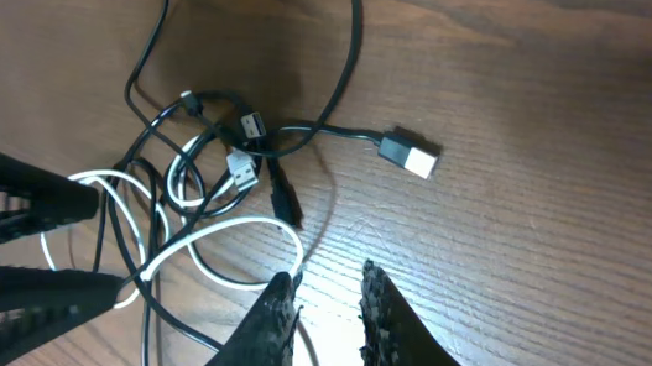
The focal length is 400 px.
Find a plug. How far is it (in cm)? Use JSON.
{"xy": [400, 150], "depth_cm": 19.9}
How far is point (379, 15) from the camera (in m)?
0.213
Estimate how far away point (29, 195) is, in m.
0.161
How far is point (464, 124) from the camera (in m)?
0.196
